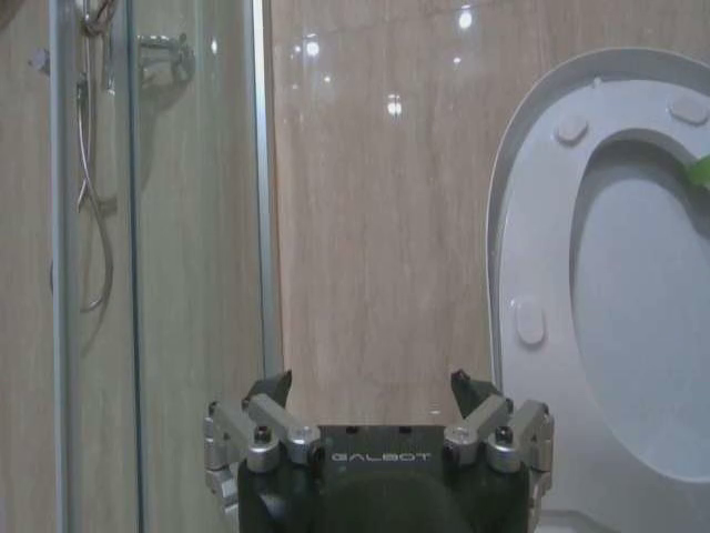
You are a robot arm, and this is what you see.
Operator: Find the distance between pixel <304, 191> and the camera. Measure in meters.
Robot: I'd say 0.835 m.
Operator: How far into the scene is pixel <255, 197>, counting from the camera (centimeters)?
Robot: Pixel <255, 197> sits about 78.3 cm away.
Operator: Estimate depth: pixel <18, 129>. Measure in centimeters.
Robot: Roughly 87.9 cm from the viewpoint.
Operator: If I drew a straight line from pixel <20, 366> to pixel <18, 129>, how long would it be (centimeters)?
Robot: The distance is about 43.6 cm.
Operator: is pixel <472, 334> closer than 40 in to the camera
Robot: Yes.
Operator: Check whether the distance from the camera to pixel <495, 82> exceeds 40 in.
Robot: No.
